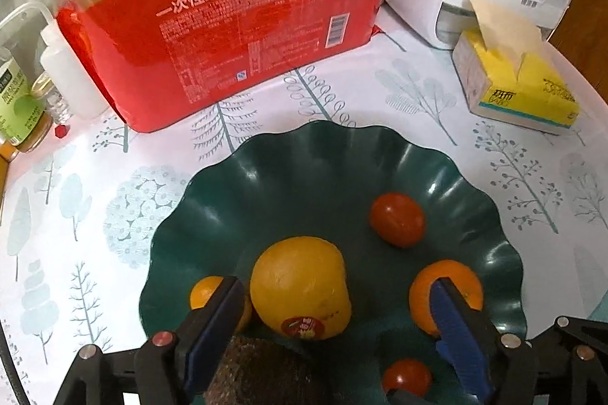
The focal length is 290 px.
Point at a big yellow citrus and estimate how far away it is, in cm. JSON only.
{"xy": [299, 287], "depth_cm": 12.3}
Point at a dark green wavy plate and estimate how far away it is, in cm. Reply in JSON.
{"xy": [288, 179], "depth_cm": 19.5}
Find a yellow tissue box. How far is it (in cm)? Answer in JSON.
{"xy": [517, 75], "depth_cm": 20.9}
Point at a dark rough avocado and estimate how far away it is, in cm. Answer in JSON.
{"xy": [265, 394], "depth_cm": 9.7}
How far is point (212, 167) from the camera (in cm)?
17.9
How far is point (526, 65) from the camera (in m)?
0.205
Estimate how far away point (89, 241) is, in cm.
17.4
